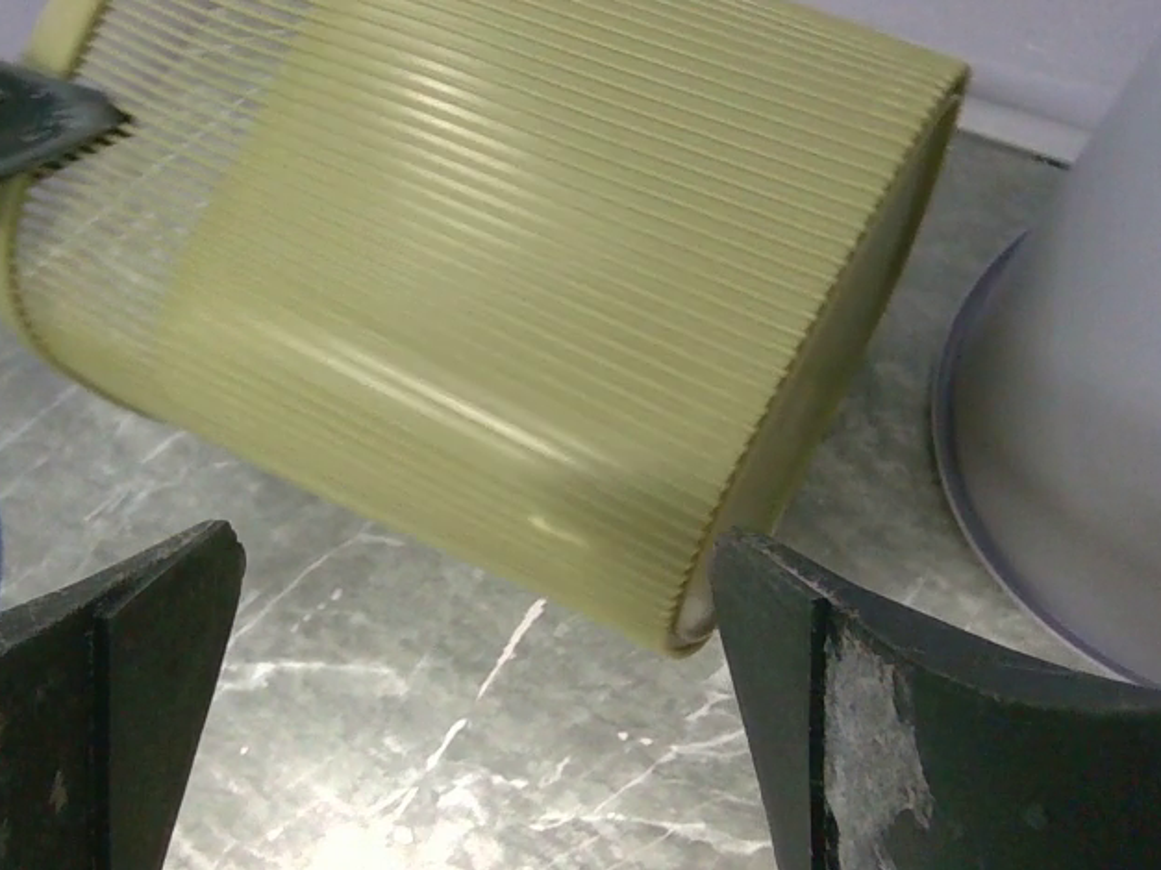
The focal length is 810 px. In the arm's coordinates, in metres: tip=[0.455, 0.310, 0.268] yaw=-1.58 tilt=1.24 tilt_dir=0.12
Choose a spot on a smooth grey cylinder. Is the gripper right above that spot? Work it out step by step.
Smooth grey cylinder: at (1110, 378)
Going straight down, the gripper lands at: (586, 605)
Error right in the picture ≈ 0.143 m
Error up in the picture ≈ 0.058 m
Picture right, in the arm's axes = (cos(yaw), sin(yaw)) = (cos(-1.58), sin(-1.58)) = (-0.009, -1.000)
Picture up, in the arm's axes = (-sin(yaw), cos(yaw)) = (1.000, -0.009)
Move = error right × picture right + error up × picture up = 0.143 × (-0.009, -1.000) + 0.058 × (1.000, -0.009) = (0.057, -0.144) m
Target = tip + move = (0.455, 0.310) + (0.057, -0.144) = (0.512, 0.166) m
Length of the move = √(0.057² + (-0.144)²) = 0.155 m
Lined up (within 0.02 m)? 0.155 ≥ 0.02, so no
